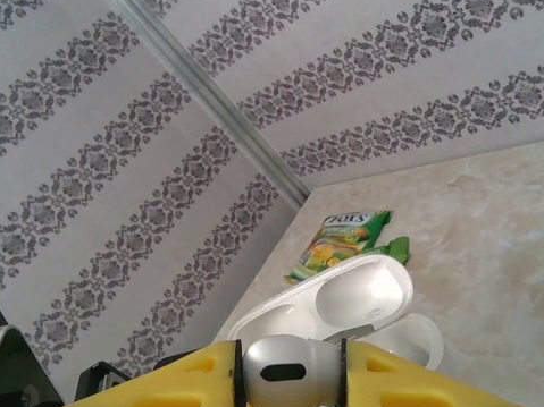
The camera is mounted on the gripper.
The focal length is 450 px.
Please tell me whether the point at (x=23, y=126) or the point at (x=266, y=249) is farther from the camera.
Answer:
the point at (x=266, y=249)
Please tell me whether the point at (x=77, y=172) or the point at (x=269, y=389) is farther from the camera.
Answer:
the point at (x=77, y=172)
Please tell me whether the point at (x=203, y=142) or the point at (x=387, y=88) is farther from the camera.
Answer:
the point at (x=203, y=142)
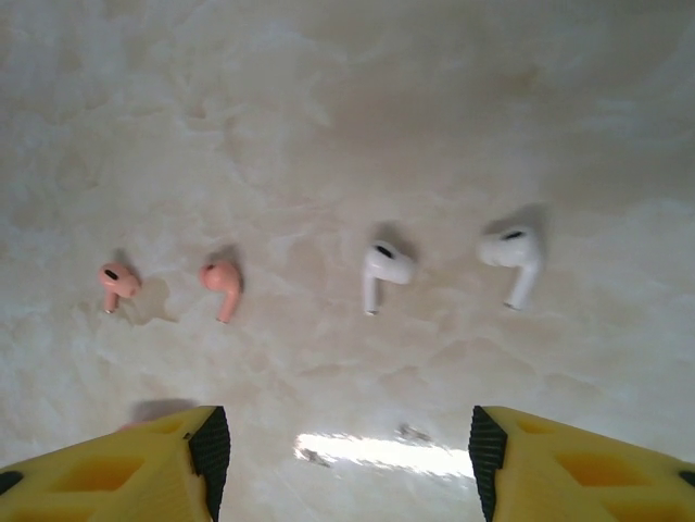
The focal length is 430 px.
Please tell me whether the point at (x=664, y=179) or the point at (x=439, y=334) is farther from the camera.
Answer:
the point at (x=439, y=334)
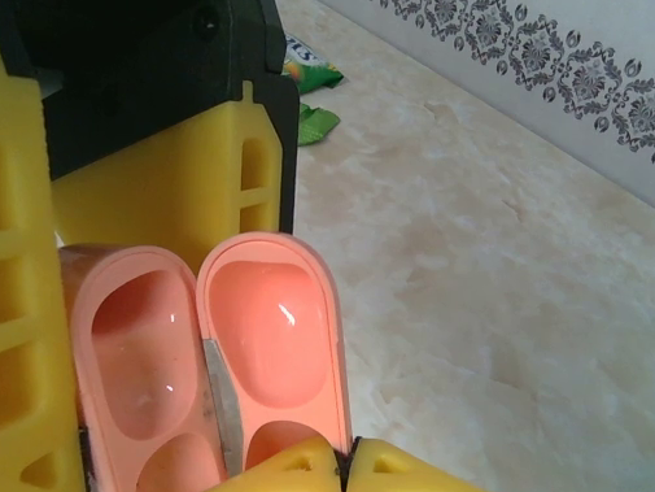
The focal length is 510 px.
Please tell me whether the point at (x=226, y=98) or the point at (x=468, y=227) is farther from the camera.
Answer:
the point at (x=468, y=227)
